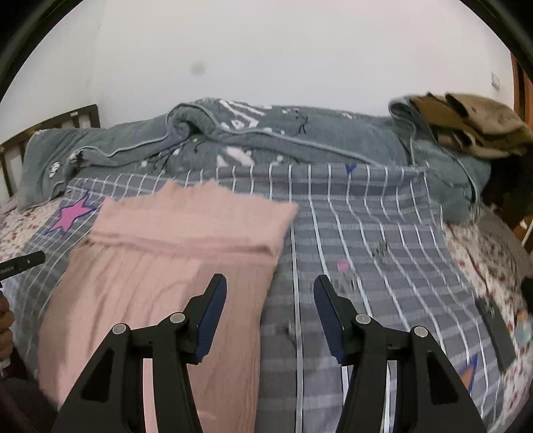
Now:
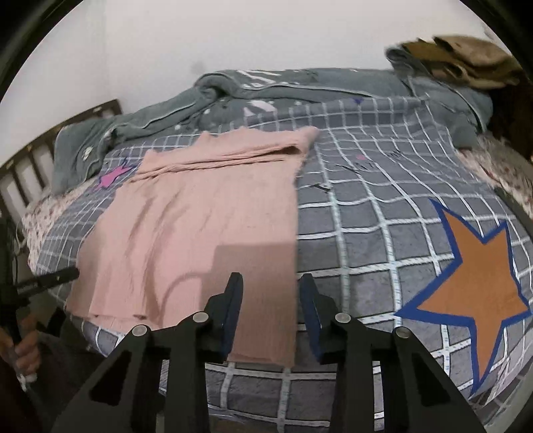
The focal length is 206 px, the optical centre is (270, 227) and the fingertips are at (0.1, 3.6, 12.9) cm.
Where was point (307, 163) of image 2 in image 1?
[279, 271]
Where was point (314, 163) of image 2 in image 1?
[287, 273]
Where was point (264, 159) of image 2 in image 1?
[229, 256]
